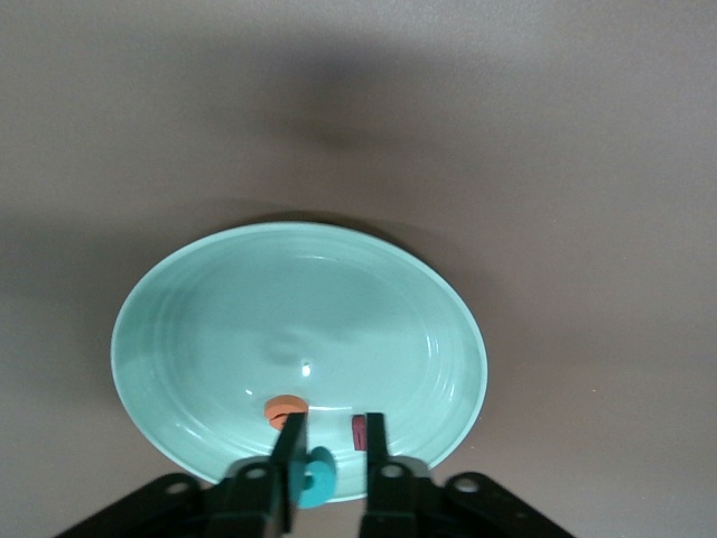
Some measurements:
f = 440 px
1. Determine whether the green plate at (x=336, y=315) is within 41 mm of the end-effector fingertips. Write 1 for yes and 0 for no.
0
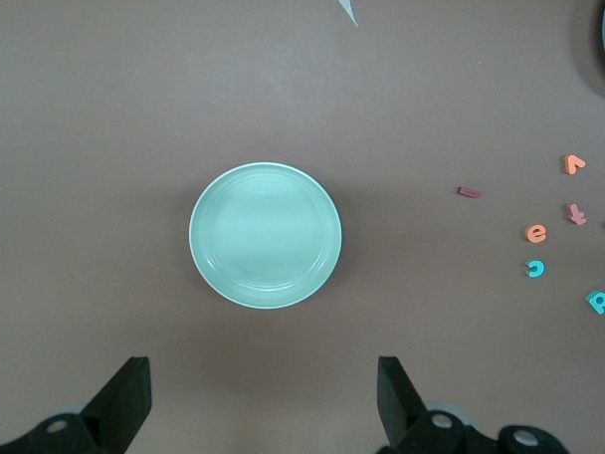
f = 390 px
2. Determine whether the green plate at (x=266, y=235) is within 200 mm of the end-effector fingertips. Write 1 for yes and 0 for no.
0
